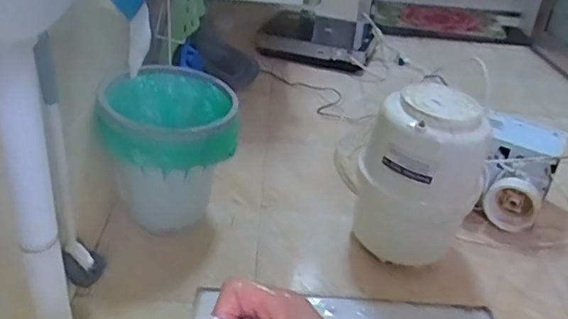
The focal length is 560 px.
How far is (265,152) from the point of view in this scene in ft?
4.814

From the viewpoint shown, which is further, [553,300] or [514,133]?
[514,133]

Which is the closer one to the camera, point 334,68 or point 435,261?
point 435,261

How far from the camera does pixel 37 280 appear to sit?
709mm

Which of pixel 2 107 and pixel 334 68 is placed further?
pixel 334 68

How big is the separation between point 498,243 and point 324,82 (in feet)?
2.569

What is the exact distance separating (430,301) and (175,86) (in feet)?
2.185

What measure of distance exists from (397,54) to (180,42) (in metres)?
0.982

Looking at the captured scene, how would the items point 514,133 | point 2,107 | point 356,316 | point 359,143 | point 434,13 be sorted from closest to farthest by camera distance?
point 2,107 → point 356,316 → point 514,133 → point 359,143 → point 434,13

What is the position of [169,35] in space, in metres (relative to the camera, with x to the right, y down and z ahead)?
(-0.259, -0.280, 1.263)

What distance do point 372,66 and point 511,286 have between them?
95.1 centimetres

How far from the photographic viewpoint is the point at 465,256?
1.181 m

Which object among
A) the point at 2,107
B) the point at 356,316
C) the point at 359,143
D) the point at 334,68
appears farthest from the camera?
the point at 334,68

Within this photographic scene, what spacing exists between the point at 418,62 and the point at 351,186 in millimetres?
828

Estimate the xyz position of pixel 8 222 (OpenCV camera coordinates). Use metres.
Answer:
(-0.320, 0.074, 0.650)

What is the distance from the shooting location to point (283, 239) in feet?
3.858

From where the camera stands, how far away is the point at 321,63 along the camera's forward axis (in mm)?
1845

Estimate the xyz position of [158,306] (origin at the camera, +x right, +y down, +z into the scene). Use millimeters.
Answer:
(-226, 265, 1008)

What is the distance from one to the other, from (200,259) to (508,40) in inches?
66.65

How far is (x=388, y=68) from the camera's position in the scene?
6.232 feet

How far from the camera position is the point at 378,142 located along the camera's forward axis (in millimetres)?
1012

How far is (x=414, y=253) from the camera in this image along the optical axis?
3.837 feet

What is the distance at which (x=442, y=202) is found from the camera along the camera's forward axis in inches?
39.26
